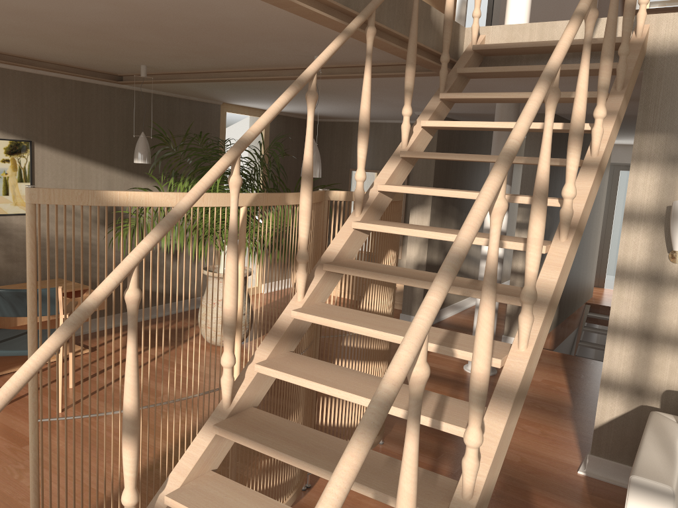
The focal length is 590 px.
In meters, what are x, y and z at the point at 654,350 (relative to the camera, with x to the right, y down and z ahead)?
(1.81, 0.55, 3.36)

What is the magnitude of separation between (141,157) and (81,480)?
335 cm

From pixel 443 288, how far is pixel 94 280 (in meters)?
5.18

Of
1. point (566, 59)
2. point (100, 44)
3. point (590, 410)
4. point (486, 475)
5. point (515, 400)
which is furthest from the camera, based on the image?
point (590, 410)

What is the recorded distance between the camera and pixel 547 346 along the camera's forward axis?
687 cm

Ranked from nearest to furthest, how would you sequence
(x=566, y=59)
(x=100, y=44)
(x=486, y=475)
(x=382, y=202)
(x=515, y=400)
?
(x=486, y=475), (x=515, y=400), (x=382, y=202), (x=566, y=59), (x=100, y=44)

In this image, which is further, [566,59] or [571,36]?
[566,59]

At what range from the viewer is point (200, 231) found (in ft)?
17.5

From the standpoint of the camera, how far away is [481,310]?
1.57 metres

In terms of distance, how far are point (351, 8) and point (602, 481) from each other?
3036 mm

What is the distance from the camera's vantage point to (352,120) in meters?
8.11

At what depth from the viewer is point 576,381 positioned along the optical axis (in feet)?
17.2

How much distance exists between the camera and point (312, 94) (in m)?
2.31

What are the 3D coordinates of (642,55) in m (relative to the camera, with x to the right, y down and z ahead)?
(1.63, -1.07, 3.15)

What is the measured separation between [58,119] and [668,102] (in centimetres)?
474

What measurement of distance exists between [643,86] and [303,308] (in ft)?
7.67

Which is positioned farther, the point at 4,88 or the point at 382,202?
the point at 4,88

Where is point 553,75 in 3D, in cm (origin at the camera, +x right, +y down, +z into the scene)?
(64, -53, 175)

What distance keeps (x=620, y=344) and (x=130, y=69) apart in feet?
14.4

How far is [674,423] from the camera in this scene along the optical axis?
9.87 ft

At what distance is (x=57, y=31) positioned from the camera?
11.9ft

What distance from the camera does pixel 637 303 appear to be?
338 centimetres

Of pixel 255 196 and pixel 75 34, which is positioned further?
pixel 75 34
